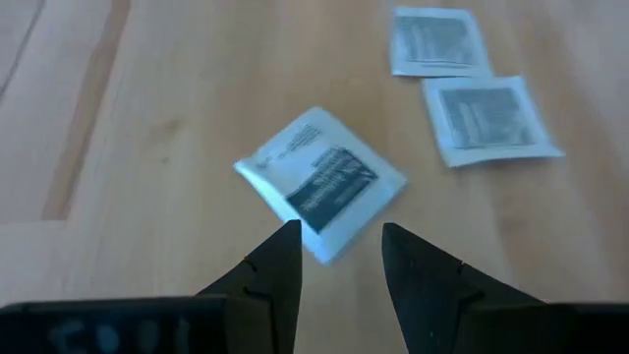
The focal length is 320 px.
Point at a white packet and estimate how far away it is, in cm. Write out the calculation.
Position in the image: (326, 183)
Edges: (281, 131), (366, 223)
Size in the image = √((366 - 281)² + (223 - 131)²) = 125 px
True size ≈ 5.6 cm
Distance from the camera = focal length · true size / size in the image = 320 · 5.6 / 125 = 14.3 cm
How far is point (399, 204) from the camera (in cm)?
13.7
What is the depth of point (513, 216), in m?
0.139
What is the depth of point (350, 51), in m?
0.171
